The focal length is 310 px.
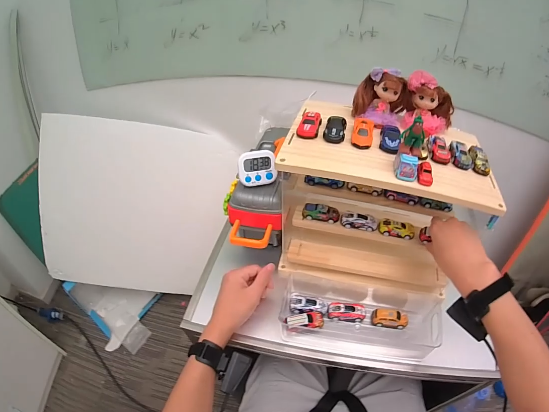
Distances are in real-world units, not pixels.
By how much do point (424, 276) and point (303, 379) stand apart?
12.22 inches

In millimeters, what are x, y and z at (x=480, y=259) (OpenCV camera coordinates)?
(257, 59, 322)

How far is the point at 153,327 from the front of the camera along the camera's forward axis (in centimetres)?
114.9

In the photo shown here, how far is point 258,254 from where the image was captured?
58.5 cm

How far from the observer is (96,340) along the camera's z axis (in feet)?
3.590

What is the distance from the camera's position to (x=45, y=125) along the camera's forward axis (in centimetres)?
87.6

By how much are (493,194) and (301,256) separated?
0.333 metres

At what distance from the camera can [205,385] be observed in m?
0.378

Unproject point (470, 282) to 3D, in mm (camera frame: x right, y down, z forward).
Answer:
(240, 88, 317)

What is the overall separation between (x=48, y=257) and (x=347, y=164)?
124.6cm

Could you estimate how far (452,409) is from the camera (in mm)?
793

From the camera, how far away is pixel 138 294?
1.242 meters

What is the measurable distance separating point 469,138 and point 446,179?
0.155 meters

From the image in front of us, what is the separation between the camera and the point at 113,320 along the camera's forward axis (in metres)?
1.140

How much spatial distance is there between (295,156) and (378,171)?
4.35 inches

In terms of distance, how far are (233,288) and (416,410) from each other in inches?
17.23

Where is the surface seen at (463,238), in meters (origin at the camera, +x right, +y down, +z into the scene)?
(0.248, 0.036, 0.354)

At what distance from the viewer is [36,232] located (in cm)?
99.0
